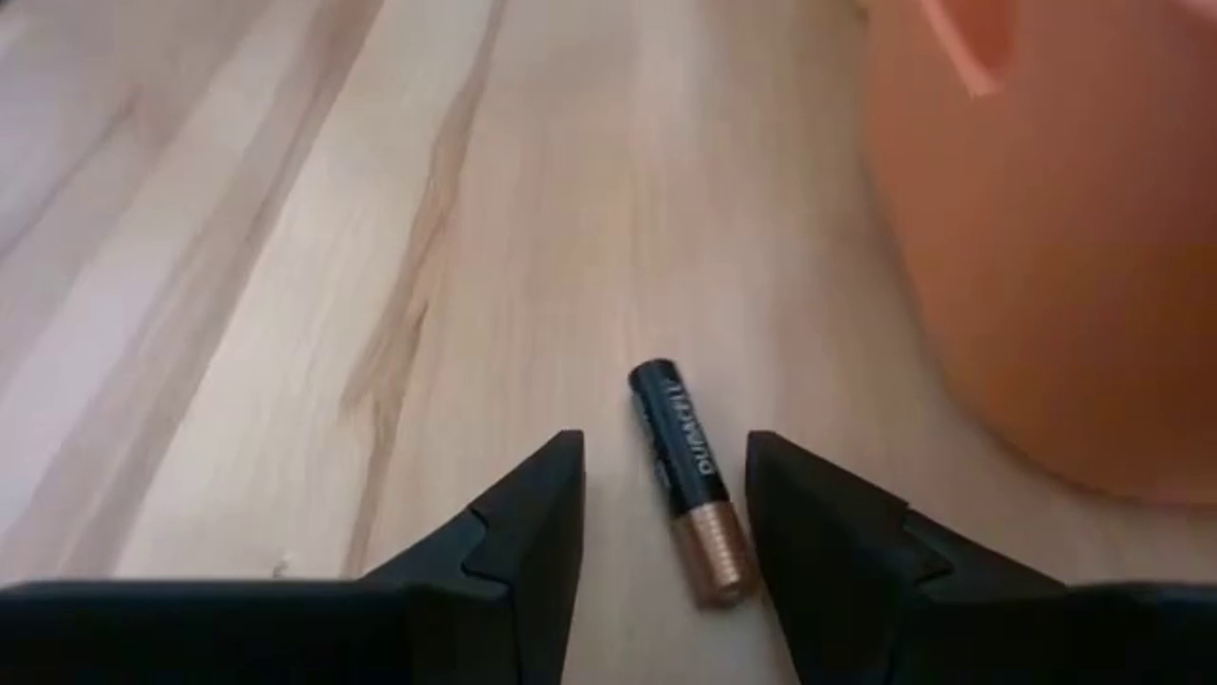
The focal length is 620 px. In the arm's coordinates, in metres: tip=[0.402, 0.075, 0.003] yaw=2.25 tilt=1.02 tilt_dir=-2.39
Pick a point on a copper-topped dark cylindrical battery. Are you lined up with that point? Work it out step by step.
Copper-topped dark cylindrical battery: pixel (712, 543)
Where the gripper would land if it went straight down: (671, 451)
Offset right in the image ≈ 0.005 m
Offset up in the image ≈ -0.017 m
Image right, in the arm's axes = (cos(yaw), sin(yaw)) = (cos(2.25), sin(2.25)) = (-0.628, 0.778)
Image up, in the arm's axes = (-sin(yaw), cos(yaw)) = (-0.778, -0.628)
Move = offset right * image right + offset up * image up = 0.005 * (-0.628, 0.778) + (-0.017) * (-0.778, -0.628) = (0.010, 0.015) m
New position = tip + move = (0.402, 0.075) + (0.010, 0.015) = (0.412, 0.090) m
Distance to move = sqrt(0.010^2 + 0.015^2) = 0.018 m
Lined up (within 0.02 m)? 0.018 < 0.02, so yes
